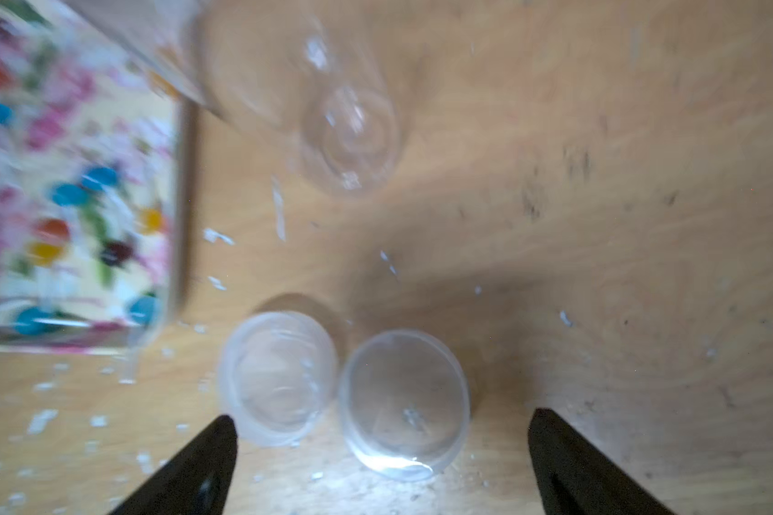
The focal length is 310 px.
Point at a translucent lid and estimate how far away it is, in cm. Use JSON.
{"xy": [404, 397], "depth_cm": 13.3}
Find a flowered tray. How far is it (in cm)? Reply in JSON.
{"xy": [58, 173], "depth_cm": 19.0}
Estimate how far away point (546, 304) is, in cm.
12.5
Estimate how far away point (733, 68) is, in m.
0.119
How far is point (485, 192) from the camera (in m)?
0.135
